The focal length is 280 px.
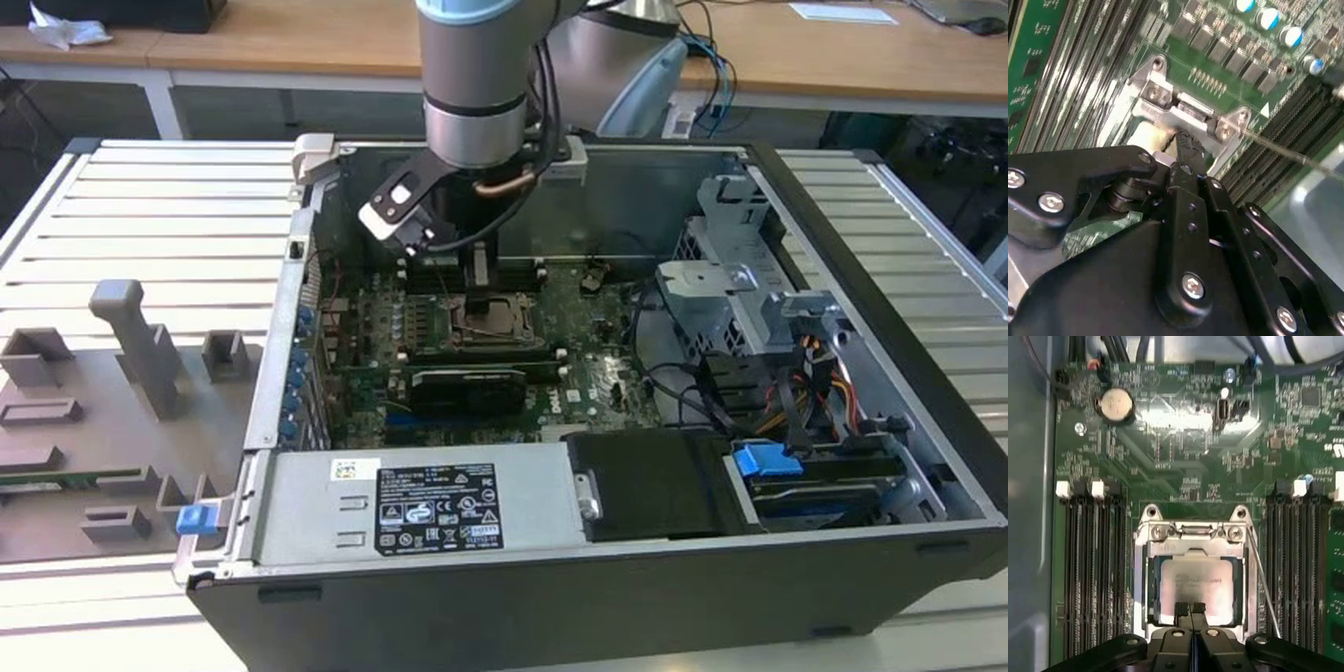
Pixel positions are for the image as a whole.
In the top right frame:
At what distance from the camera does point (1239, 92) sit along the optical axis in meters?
0.152

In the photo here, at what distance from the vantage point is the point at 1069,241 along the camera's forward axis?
212mm

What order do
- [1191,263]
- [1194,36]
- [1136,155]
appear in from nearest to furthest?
[1191,263] < [1136,155] < [1194,36]

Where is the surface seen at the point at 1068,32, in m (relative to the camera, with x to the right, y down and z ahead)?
(-0.052, -0.066, 0.131)

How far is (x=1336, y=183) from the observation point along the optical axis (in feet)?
0.554

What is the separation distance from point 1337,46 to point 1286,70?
26mm

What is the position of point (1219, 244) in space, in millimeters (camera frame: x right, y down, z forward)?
(15, 26, 95)

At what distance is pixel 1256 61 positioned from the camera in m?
0.141

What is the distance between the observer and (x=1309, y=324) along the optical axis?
0.283ft

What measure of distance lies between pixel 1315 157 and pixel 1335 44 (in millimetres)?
67

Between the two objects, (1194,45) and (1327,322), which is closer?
(1327,322)

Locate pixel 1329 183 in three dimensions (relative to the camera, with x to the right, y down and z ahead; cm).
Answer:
(9.4, 1.0, 17.3)

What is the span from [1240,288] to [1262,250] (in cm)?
1.8

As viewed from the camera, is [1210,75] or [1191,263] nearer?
[1191,263]

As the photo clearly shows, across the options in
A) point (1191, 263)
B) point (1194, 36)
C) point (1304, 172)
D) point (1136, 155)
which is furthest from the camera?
point (1304, 172)

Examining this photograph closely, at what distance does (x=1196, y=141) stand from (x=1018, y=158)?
0.101 meters

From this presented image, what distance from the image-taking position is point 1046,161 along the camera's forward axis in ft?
0.261

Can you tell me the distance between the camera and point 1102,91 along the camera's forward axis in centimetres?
14.8

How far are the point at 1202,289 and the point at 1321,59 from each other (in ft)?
0.439

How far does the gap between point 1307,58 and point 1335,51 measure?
0.047 feet

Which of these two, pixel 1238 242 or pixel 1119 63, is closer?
pixel 1238 242

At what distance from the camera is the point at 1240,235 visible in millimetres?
91

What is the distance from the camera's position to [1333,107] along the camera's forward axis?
0.155 meters
